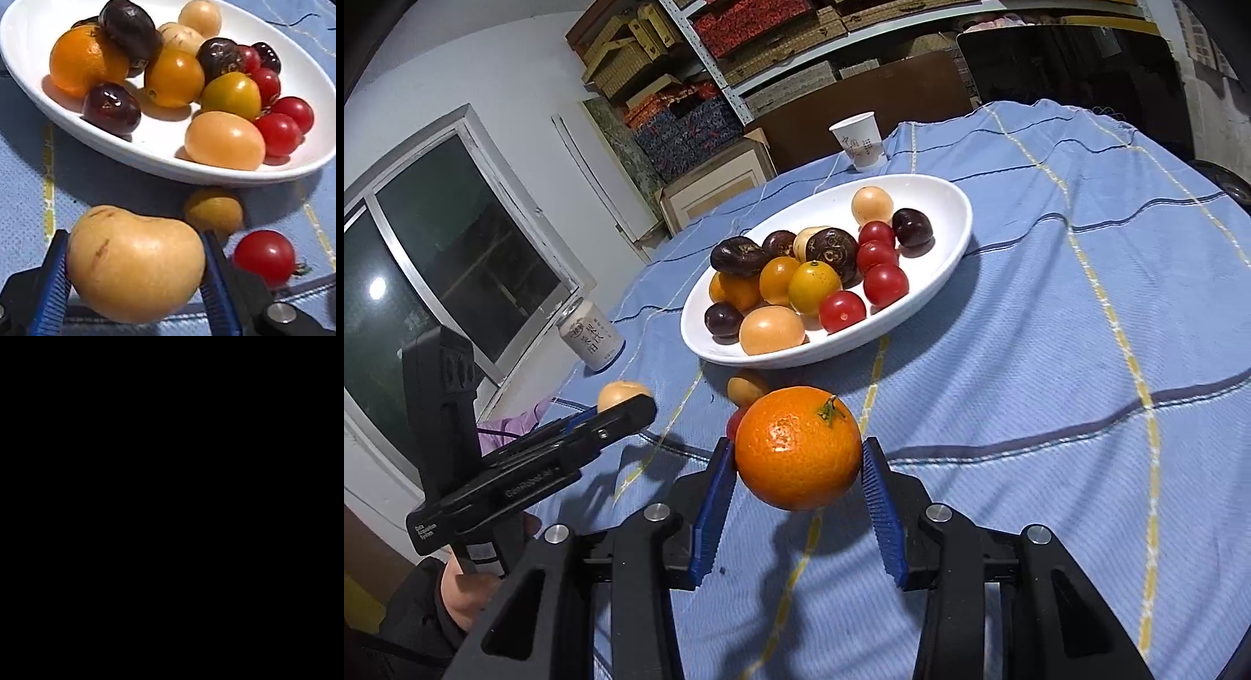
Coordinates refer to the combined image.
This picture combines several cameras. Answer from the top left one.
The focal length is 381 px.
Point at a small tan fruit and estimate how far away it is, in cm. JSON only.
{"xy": [214, 212], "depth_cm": 17.3}
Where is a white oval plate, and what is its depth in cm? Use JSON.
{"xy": [28, 37], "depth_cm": 24.8}
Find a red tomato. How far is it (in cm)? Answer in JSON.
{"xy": [265, 256], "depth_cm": 15.8}
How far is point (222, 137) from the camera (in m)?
0.187
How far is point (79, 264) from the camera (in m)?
0.100
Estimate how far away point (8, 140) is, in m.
0.206
